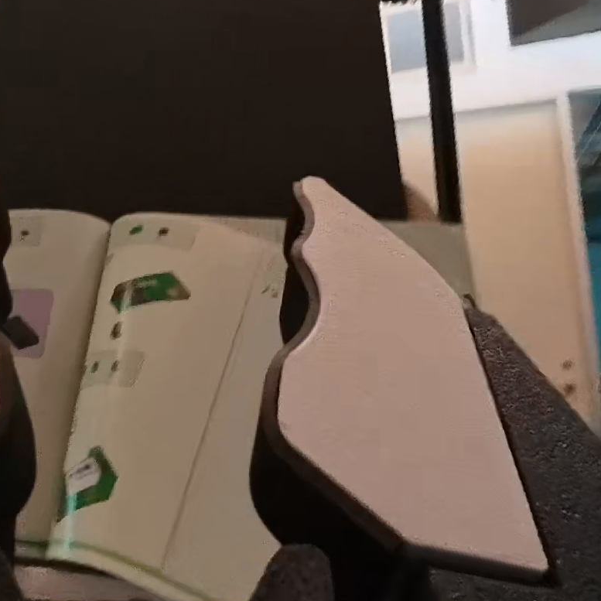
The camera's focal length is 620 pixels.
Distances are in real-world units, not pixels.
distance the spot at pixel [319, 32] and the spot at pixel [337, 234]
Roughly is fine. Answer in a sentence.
Taking depth into account, the spot at pixel [319, 32] and the spot at pixel [337, 234] are 34 centimeters apart.
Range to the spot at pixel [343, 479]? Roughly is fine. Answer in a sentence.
Seen from the camera, the spot at pixel [343, 479] lies at a depth of 7 centimeters.
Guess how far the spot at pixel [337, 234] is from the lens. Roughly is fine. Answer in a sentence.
The estimated depth of the spot at pixel [337, 234] from the camera is 11 centimeters.
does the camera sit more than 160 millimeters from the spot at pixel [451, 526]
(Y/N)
N
